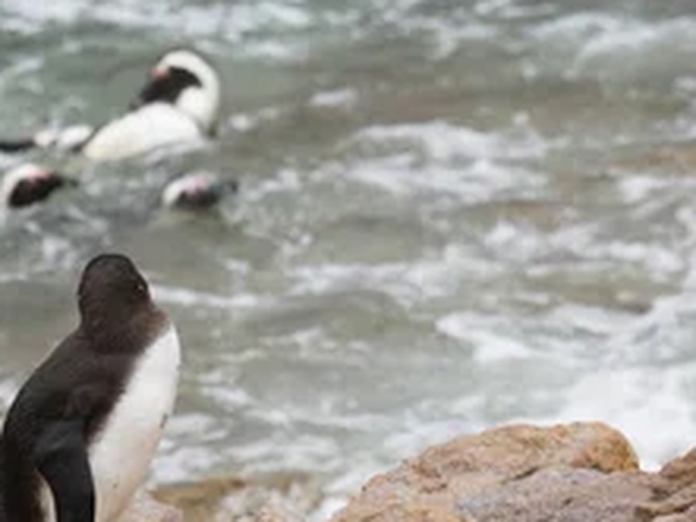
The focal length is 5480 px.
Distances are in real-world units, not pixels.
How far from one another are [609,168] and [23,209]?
3250 mm

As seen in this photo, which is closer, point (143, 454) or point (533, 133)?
point (143, 454)

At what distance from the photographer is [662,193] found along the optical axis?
2914 centimetres

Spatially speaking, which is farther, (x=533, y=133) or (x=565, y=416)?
(x=533, y=133)

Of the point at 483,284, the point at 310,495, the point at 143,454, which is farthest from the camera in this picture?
the point at 483,284

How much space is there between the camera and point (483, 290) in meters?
27.3

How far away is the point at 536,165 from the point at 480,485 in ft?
49.0

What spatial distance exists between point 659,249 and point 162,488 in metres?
6.73

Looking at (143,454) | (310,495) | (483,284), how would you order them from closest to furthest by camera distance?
(143,454) < (310,495) < (483,284)

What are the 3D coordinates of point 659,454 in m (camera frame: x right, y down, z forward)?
(1.32, 0.82, 23.17)

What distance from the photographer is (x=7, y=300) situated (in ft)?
92.3

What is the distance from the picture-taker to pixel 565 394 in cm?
2464

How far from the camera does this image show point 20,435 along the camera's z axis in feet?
43.4

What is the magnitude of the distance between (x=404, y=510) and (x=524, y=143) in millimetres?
17222

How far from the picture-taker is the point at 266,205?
99.1ft

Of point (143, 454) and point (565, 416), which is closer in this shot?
point (143, 454)

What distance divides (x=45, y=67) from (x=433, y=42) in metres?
2.54

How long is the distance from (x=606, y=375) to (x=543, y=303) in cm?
193

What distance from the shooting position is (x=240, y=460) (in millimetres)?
23671

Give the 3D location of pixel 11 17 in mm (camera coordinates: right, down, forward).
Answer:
(-2288, -1658, 37213)

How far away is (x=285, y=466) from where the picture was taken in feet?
76.7

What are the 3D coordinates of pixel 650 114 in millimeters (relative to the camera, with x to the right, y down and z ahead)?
(1731, -838, 31468)

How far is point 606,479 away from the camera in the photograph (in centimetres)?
1507
